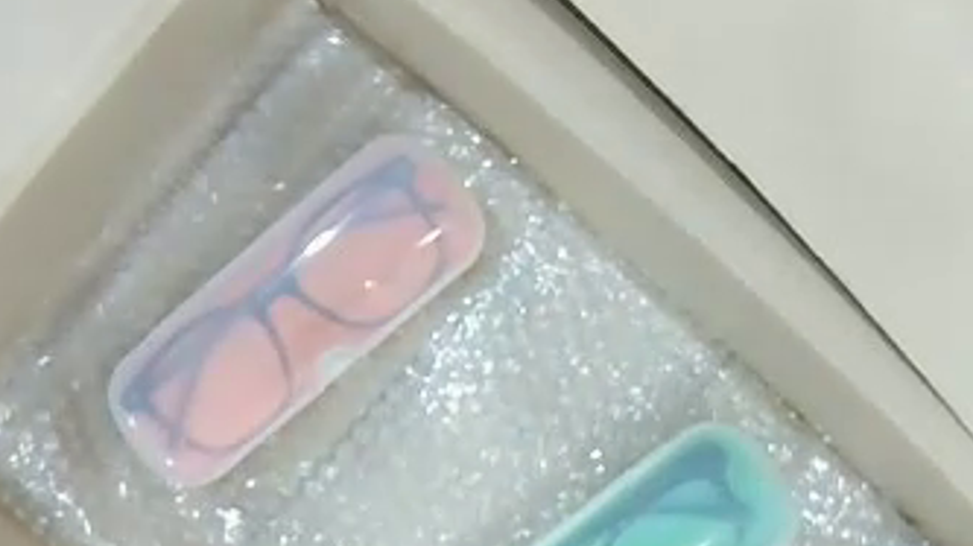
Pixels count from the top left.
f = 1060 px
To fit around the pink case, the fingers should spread 0.064m.
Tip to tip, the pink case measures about 0.174m.
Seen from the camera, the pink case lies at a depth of 0.423m.
